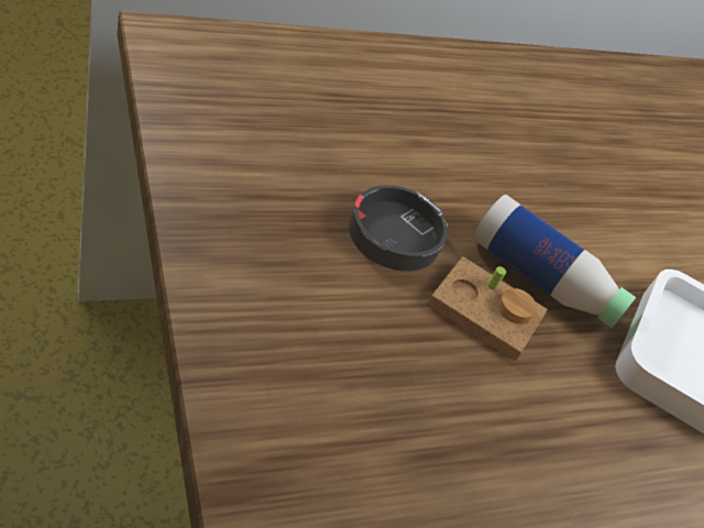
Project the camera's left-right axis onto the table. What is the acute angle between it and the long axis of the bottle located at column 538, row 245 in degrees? ~38°
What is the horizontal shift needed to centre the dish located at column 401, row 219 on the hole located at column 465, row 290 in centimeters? ~8 cm
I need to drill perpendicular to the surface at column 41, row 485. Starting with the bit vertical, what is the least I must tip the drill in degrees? ~0°
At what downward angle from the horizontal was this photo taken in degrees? ~45°
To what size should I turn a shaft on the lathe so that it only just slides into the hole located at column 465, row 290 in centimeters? ~2 cm
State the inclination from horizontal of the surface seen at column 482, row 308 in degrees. ~0°
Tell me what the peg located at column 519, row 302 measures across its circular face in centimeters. ~3 cm
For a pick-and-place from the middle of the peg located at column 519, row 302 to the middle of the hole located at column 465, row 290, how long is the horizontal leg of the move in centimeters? ~4 cm
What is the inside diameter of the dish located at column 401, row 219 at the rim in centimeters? ~7 cm
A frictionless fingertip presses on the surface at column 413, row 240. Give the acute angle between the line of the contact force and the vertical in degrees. ~0°
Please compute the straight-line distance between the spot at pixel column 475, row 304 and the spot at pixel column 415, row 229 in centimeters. ~9 cm
